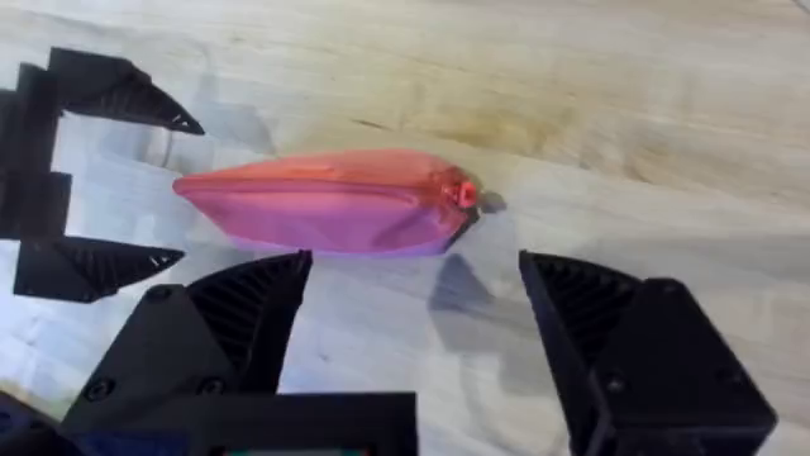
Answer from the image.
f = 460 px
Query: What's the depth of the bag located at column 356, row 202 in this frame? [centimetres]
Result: 32.3
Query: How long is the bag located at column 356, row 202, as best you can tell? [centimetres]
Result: 22.6
